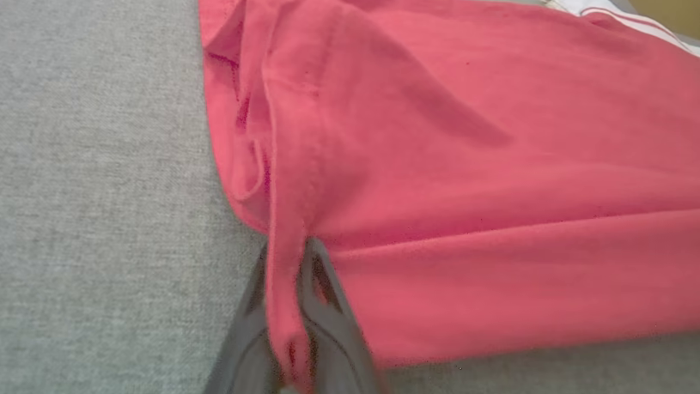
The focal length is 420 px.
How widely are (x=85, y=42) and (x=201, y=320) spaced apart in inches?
5.30

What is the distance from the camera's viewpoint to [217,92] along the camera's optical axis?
0.158 meters

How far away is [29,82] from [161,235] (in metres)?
0.085

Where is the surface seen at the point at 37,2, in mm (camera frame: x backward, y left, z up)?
(-177, 143, 91)

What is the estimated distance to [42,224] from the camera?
0.108m

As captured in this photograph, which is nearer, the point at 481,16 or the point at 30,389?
the point at 30,389

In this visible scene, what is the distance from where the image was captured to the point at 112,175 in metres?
0.124

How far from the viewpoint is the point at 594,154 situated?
0.201 metres

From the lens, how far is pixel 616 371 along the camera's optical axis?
13.6 centimetres

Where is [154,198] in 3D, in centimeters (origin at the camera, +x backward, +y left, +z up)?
(-12.4, 6.0, 0.0)

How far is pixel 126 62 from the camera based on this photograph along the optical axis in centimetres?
16.2

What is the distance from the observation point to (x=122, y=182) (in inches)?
4.87

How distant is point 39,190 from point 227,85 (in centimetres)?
7.8

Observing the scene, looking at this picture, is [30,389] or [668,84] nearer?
[30,389]

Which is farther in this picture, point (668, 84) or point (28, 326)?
point (668, 84)

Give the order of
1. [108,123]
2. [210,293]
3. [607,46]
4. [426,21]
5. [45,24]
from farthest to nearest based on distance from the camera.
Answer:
[607,46], [426,21], [45,24], [108,123], [210,293]

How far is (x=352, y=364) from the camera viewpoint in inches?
2.70

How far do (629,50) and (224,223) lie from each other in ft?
0.979

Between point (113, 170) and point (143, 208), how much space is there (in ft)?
0.059

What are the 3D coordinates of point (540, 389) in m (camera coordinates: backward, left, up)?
(-0.125, -0.054, -0.055)

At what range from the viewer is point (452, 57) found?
232mm

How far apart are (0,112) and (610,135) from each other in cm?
25.7

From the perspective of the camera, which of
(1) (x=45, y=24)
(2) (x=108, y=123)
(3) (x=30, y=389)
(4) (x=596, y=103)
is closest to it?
(3) (x=30, y=389)
